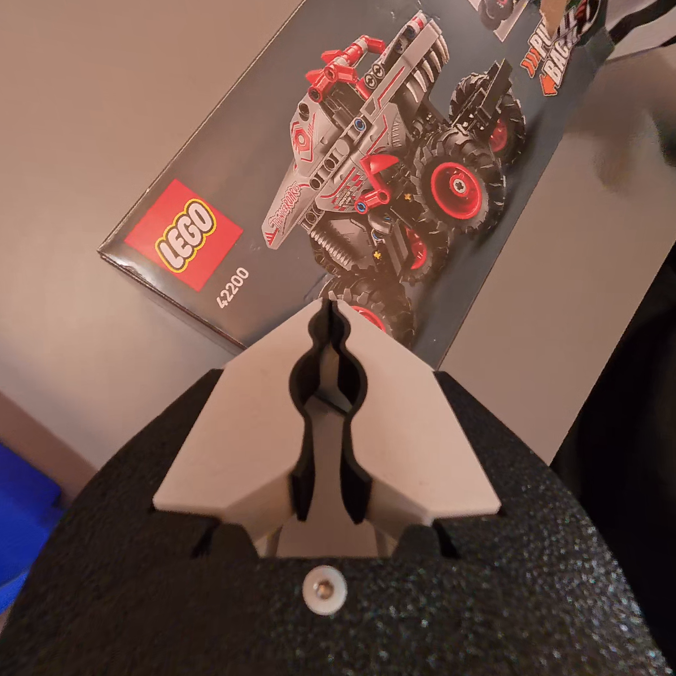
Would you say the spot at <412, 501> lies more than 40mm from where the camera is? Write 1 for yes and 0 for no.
1
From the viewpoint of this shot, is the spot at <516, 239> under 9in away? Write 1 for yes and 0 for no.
0
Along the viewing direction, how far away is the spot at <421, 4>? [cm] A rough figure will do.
23cm.
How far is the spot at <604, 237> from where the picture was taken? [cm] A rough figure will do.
35cm.
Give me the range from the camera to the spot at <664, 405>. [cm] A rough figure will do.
33cm.
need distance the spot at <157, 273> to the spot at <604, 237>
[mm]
389mm.
